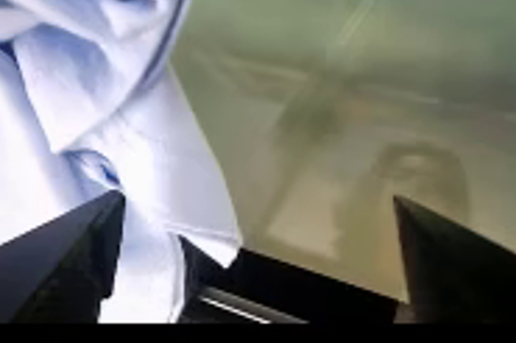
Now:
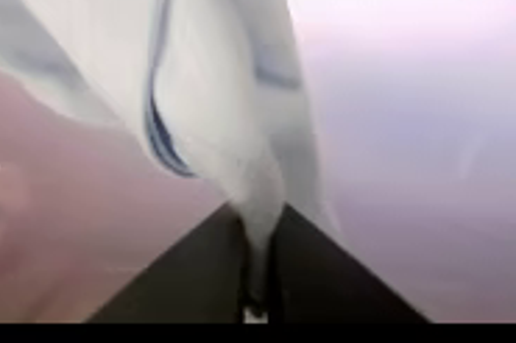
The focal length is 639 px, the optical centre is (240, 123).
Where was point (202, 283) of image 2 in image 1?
on the gripper
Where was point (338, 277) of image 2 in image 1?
on the gripper
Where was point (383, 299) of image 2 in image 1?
on the gripper
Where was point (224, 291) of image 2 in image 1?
on the gripper
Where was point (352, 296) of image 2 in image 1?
on the gripper
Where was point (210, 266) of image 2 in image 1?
on the gripper
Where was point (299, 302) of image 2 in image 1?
on the gripper
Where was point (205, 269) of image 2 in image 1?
on the gripper
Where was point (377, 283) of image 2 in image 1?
on the gripper
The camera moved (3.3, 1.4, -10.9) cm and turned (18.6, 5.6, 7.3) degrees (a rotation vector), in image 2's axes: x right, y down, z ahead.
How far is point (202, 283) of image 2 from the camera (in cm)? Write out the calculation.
In image 1: it moves with the camera, so can't triangulate
Estimated depth ≈ 11.1 cm
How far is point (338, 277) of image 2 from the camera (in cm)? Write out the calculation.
In image 1: it moves with the camera, so can't triangulate
Estimated depth ≈ 11.4 cm
